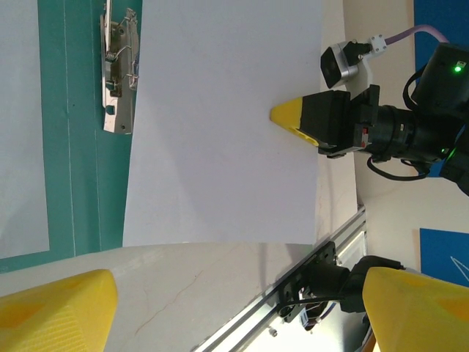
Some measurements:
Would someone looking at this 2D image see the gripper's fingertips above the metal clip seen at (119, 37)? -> No.
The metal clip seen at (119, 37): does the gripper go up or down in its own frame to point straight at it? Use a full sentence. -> For pointing at the metal clip seen at (119, 37), the required vertical shift in gripper coordinates is up.
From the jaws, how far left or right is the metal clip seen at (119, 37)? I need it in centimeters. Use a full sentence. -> The lateral shift required before the jaws line up with the metal clip seen at (119, 37) is 10.5 cm left.
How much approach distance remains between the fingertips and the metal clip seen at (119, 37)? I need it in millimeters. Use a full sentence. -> Only counting the approach direction, the metal clip seen at (119, 37) is forward of the fingertip plane by 211 mm.
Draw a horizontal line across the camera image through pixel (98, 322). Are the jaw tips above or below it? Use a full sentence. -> The jaw tips appear above pixel (98, 322) in the camera image.
